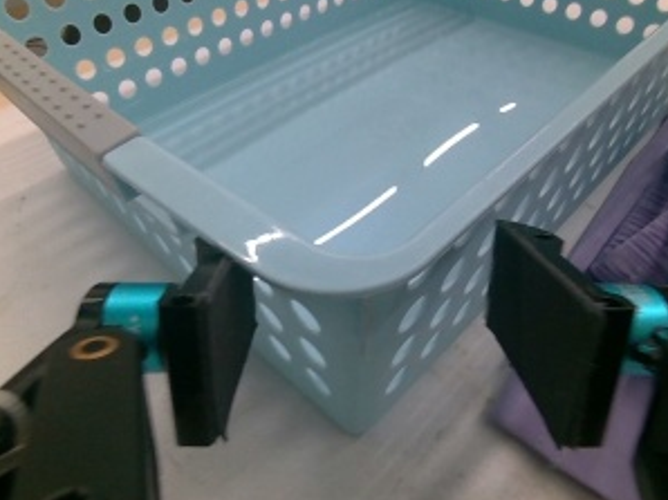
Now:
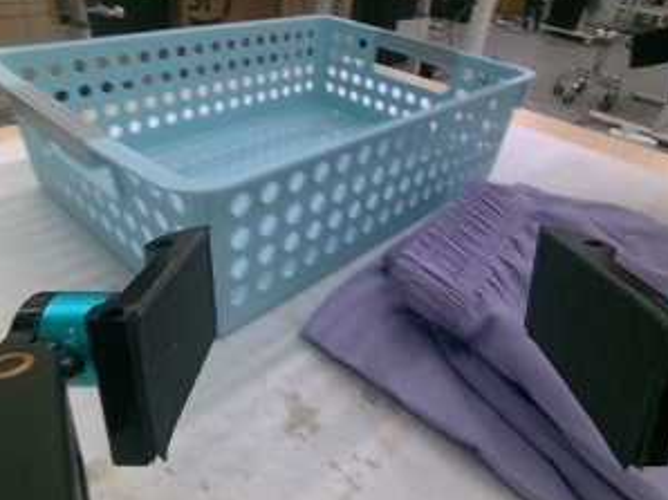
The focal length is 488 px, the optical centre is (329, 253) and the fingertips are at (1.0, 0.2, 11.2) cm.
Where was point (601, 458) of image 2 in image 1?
out of view
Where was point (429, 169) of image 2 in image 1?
[643, 104]
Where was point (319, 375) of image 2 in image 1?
out of view
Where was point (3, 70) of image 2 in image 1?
out of view
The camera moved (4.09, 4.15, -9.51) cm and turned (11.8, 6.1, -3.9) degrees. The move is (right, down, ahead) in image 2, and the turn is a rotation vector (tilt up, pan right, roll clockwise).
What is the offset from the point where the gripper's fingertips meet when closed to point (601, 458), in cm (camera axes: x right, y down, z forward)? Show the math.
Match in image 1: out of view, so can't triangulate
Estimated depth ≈ 16.5 cm
Right of the camera = (x − centre x) × depth ÷ focal length = (601 − 329) × 16.5 ÷ 488 = 9.2 cm
Down from the camera = (y − centre y) × depth ÷ focal length = (458 − 253) × 16.5 ÷ 488 = 6.9 cm
From the fingertips = (right, down, depth) − fingertips = (9.2, 6.9, 16.5) − (1.0, 0.2, 11.2) = (8.2, 6.7, 5.3) cm
Between the fingers? no
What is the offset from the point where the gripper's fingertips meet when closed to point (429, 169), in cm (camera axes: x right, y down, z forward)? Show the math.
Match in image 1: (643, 104)
Lens distortion: small
Without the rotation = (643, 104) rotated by (-11.8, -6.1, 3.9) degrees = (570, 232)
Parallax in x = 570 − 429 = 141 px
Pixels from centre = 570 − 329 = 241 px
Depth = (focal length × move right − pixels from centre × move ahead) ÷ parallax = (488 × 4.09 − 241 × (-9.51)) ÷ 141 = (1995.92 − (-2291.91)) ÷ 141 = 4287.83 ÷ 141 = 30.4 cm
Right of the camera = (x − centre x) × depth ÷ focal length = (429 − 329) × 30.4 ÷ 488 = 6.2 cm
Down from the camera = (y − centre y) × depth ÷ focal length = (169 − 253) × 30.4 ÷ 488 = -5.2 cm
From the fingertips = (right, down, depth) − fingertips = (6.2, -5.2, 30.4) − (1.0, 0.2, 11.2) = (5.2, -5.4, 19.2) cm
Between the fingers? no
